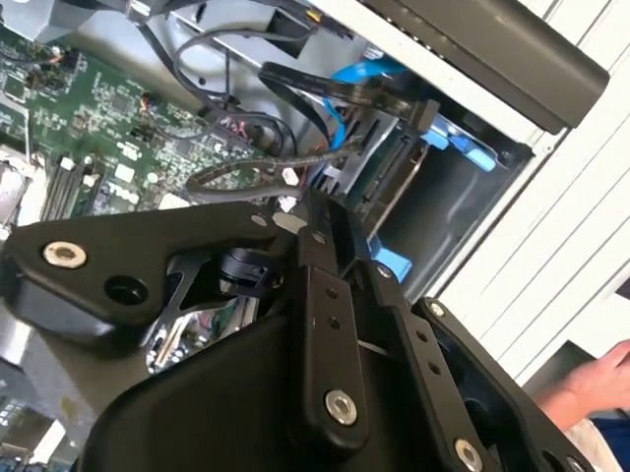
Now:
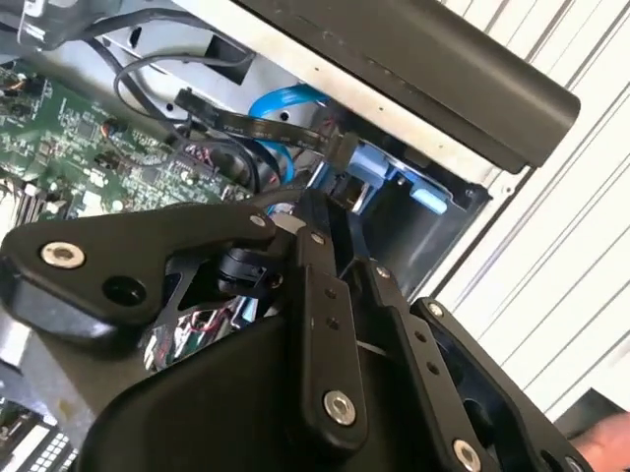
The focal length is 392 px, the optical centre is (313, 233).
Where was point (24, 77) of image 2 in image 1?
[59, 50]
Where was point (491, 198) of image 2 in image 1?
[534, 155]
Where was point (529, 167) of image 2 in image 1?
[566, 128]
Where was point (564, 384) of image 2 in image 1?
[553, 332]
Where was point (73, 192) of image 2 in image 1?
[106, 165]
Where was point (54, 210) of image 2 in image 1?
[91, 184]
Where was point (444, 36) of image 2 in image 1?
[505, 18]
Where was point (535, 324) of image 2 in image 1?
[531, 280]
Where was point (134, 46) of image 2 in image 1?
[198, 21]
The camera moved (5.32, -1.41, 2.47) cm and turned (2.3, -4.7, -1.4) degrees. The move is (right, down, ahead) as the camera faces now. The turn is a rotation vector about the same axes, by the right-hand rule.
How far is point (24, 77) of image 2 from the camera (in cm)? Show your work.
Same point in image 1: (59, 50)
Lens distortion: small
With the camera's turn undone = (59, 50) rotated by (-2.3, 4.7, 1.4) degrees = (110, 71)
Disparity in x = 110 - 24 = 86 px
Pixels from centre = 110 - 313 = -203 px
Depth = (focal length × move right - pixels from centre × move ahead) / disparity = (392 × 5.32 - (-203) × 2.47) / 86 = (2085.44 - (-501.41)) / 86 = 2586.85 / 86 = 30.1 cm
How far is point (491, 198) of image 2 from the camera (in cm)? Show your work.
Same point in image 1: (534, 155)
Lens distortion: small
With the camera's turn undone = (534, 155) rotated by (-2.3, 4.7, 1.4) degrees = (579, 174)
Disparity in x = 579 - 491 = 88 px
Pixels from centre = 579 - 313 = 266 px
Depth = (focal length × move right - pixels from centre × move ahead) / disparity = (392 × 5.32 - 266 × 2.47) / 88 = (2085.44 - 657.02) / 88 = 1428.42 / 88 = 16.2 cm
